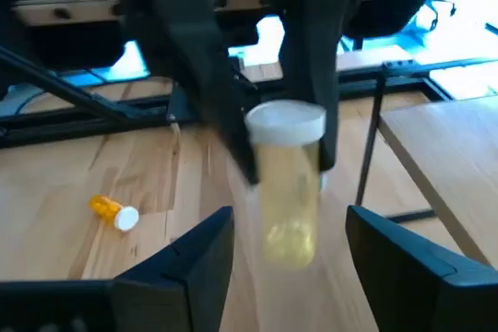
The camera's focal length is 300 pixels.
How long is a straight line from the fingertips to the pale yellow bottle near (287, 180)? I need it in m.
0.014 m away.
